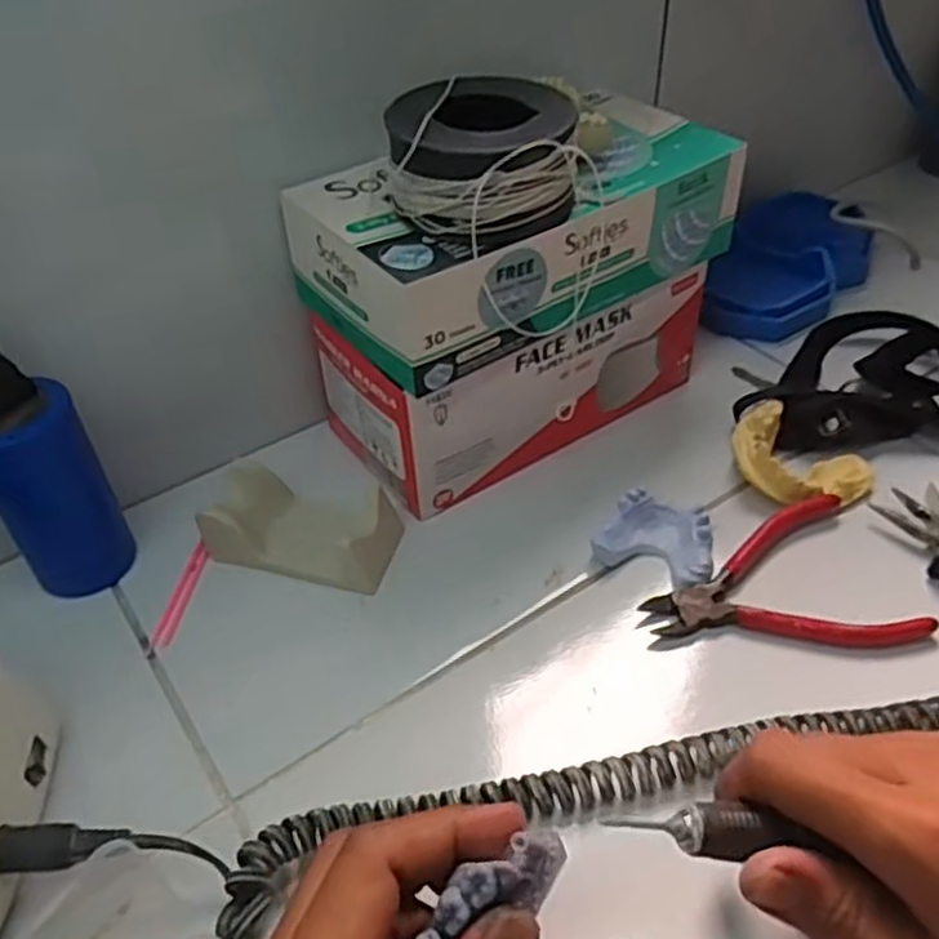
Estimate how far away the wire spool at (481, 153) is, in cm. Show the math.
Opposite edges: (388, 163), (576, 163)
True size ≈ 8.4 cm
Size in the image = 576 − 388 = 188 px
Focal length ≈ 860 px
Depth = focal length × true size ÷ size in the image = 860 × 8.4 ÷ 188 = 38.4 cm
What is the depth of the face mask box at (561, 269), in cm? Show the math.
Opposite edges: (300, 296), (747, 146)
True size ≈ 24.0 cm
Size in the image = √((747 − 300)² + (296 − 146)²) = 471 px
Depth = focal length × true size ÷ size in the image = 860 × 24.0 ÷ 471 = 43.8 cm
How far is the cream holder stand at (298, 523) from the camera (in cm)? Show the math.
Opposite edges: (196, 515), (392, 558)
True size ≈ 10.2 cm
Size in the image = √((392 − 196)² + (558 − 515)²) = 201 px
Depth = focal length × true size ÷ size in the image = 860 × 10.2 ÷ 201 = 43.6 cm
